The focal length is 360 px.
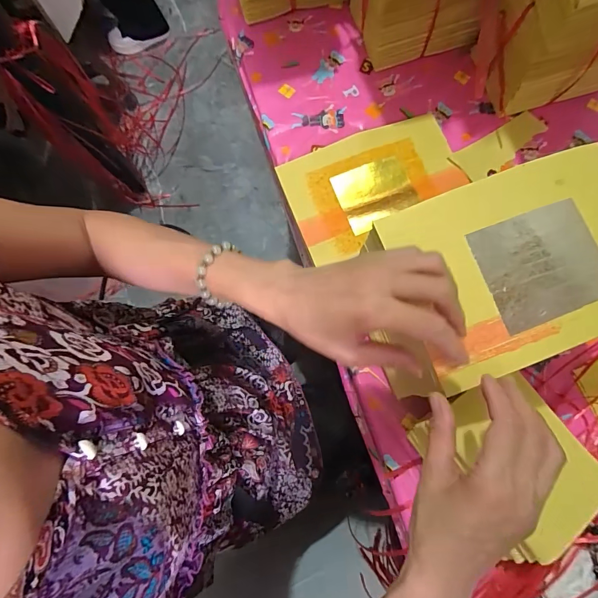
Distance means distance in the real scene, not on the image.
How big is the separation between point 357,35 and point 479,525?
637 millimetres

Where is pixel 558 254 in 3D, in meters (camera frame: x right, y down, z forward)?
(0.223, -0.037, 0.290)

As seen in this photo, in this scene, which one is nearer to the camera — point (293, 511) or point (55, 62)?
point (293, 511)

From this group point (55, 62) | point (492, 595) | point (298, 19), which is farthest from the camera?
point (55, 62)

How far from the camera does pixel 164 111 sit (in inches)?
58.41

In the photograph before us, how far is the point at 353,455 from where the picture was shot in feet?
3.180

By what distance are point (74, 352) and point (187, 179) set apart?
1.256 meters

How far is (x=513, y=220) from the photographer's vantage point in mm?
295

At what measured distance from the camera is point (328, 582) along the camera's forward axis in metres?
0.587

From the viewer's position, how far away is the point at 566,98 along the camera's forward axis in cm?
50.0

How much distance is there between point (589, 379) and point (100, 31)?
1904 mm

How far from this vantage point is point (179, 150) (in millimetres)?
1424

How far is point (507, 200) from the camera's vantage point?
11.65 inches

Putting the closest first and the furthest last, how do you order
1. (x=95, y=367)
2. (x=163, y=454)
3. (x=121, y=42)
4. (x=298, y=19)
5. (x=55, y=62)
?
(x=95, y=367), (x=163, y=454), (x=298, y=19), (x=55, y=62), (x=121, y=42)

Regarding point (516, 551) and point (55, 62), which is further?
point (55, 62)

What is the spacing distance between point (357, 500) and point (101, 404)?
878 millimetres

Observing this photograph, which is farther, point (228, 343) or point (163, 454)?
point (228, 343)

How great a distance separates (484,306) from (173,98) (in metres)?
1.564

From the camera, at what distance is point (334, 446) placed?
3.398ft

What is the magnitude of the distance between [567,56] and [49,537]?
64.8 centimetres

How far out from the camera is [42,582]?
0.176 metres

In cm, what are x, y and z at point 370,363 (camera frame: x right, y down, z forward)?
(5.4, 4.9, 25.7)

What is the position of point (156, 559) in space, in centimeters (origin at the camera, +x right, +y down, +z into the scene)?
(-9.0, 16.8, 22.5)
